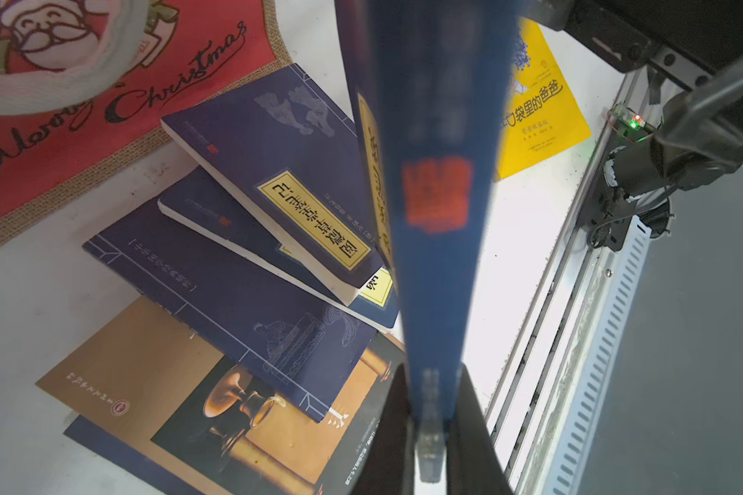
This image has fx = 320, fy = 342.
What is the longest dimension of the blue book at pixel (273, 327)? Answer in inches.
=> around 7.9 in
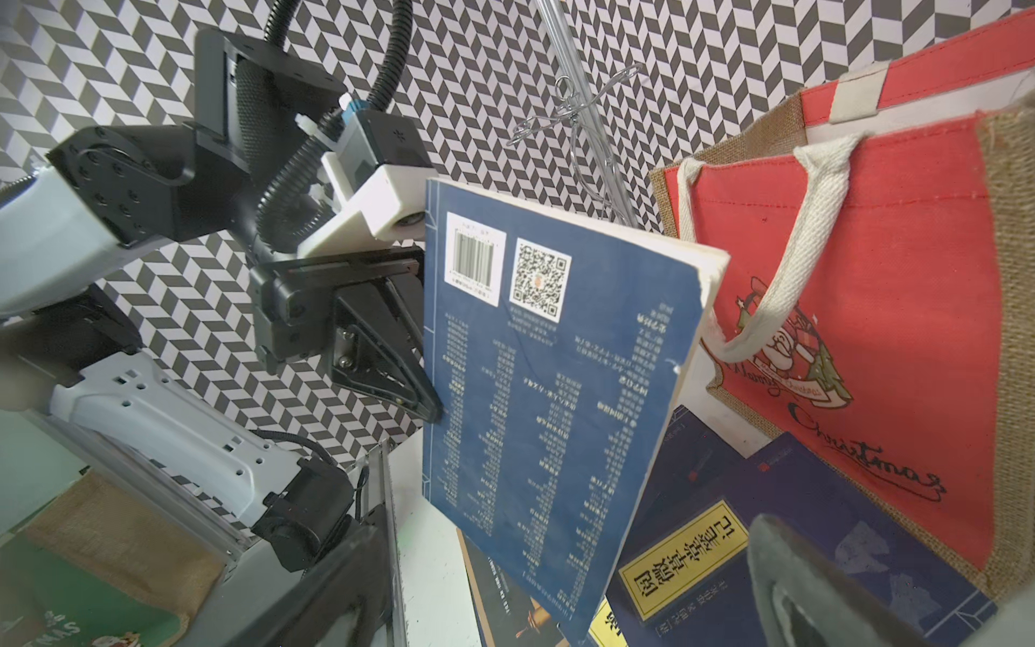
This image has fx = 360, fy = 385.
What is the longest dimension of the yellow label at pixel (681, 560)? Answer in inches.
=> around 3.5 in
